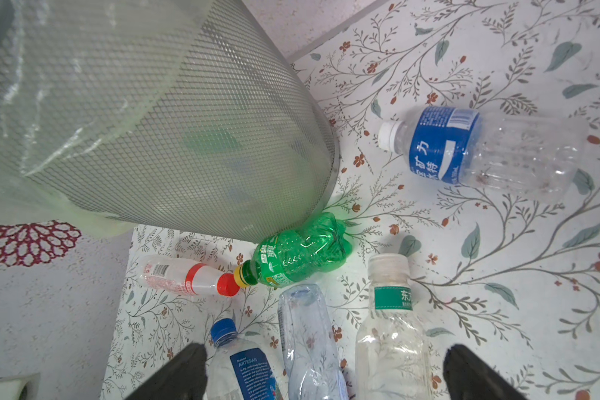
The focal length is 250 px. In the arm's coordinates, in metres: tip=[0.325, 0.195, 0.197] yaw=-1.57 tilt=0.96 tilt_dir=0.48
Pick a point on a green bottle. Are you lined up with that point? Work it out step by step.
Green bottle: pixel (308, 249)
Where the gripper would land if it went straight down: (433, 334)
Gap right in the image ≈ -0.107 m
Gap up in the image ≈ 0.079 m
Image right, in the arm's axes = (cos(yaw), sin(yaw)) = (cos(-1.57), sin(-1.57)) = (0.001, -1.000)
Image up, in the arm's axes = (-sin(yaw), cos(yaw)) = (1.000, 0.001)
Move = gap right × image right + gap up × image up = -0.107 × (0.001, -1.000) + 0.079 × (1.000, 0.001) = (0.079, 0.107) m
Target = tip + move = (0.325, 0.195) + (0.079, 0.107) = (0.404, 0.302) m
Length of the move = √(0.079² + 0.107²) = 0.133 m
Lined up (within 0.02 m)? 0.133 ≥ 0.02, so no
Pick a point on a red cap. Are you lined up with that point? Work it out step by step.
Red cap: pixel (229, 288)
Where the gripper would land if it went straight down: (433, 334)
Gap right in the image ≈ -0.274 m
Gap up in the image ≈ 0.050 m
Image right, in the arm's axes = (cos(yaw), sin(yaw)) = (cos(-1.57), sin(-1.57)) = (0.001, -1.000)
Image up, in the arm's axes = (-sin(yaw), cos(yaw)) = (1.000, 0.001)
Move = gap right × image right + gap up × image up = -0.274 × (0.001, -1.000) + 0.050 × (1.000, 0.001) = (0.050, 0.274) m
Target = tip + move = (0.325, 0.195) + (0.050, 0.274) = (0.375, 0.469) m
Length of the move = √(0.050² + 0.274²) = 0.279 m
Lined up (within 0.02 m)? 0.279 ≥ 0.02, so no
